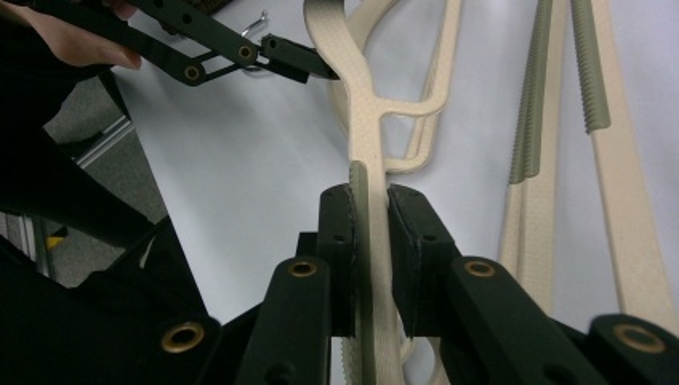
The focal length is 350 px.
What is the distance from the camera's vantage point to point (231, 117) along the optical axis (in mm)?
236

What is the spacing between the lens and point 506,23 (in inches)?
7.81

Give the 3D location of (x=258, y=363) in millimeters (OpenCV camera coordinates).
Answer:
(-11, 23, 46)

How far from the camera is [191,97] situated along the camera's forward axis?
0.255 meters

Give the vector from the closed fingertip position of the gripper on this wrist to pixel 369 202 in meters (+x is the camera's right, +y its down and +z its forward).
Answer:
(-0.001, -0.004, -0.021)

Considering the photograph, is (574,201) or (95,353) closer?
(574,201)

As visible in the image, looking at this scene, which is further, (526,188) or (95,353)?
(95,353)

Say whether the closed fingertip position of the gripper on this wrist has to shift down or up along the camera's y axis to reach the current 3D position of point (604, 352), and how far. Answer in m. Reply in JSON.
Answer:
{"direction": "down", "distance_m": 0.018}

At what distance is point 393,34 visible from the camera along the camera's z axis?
22.0cm

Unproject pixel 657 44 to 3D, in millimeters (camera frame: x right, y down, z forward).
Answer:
(155, -72, 169)

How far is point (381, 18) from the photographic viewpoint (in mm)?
227

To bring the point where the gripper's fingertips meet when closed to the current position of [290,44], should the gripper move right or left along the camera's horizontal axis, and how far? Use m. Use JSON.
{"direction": "left", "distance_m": 0.029}

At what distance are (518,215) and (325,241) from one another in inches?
4.76

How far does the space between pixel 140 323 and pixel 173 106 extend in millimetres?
168

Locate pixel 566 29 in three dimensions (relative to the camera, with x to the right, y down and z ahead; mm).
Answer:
(122, -87, 185)

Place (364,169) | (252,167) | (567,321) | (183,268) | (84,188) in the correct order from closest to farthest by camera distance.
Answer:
1. (364,169)
2. (567,321)
3. (252,167)
4. (183,268)
5. (84,188)

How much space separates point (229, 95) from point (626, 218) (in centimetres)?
22.9

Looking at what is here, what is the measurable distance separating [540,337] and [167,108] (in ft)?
0.901

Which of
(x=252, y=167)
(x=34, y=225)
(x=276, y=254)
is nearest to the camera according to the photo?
(x=276, y=254)

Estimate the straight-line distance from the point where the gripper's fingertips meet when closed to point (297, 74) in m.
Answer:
0.081

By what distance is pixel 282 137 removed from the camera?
0.217m

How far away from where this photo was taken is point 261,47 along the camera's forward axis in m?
0.144

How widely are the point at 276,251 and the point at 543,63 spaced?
17.3 cm

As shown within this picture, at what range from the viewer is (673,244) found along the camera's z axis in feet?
0.457

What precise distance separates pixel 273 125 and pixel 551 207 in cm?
16.1

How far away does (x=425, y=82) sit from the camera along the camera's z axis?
0.199m

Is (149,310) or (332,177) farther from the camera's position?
(149,310)
